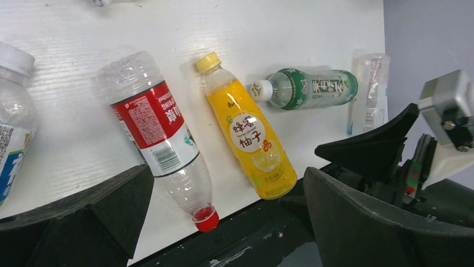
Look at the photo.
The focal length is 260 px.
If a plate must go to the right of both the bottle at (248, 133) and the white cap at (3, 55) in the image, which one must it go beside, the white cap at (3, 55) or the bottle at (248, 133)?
The bottle.
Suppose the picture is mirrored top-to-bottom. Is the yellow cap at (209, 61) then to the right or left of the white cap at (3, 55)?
Right.
